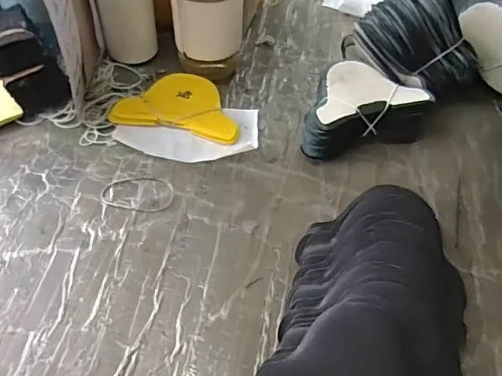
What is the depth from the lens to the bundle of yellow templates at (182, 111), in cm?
52.9
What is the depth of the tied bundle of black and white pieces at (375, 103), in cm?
51.5
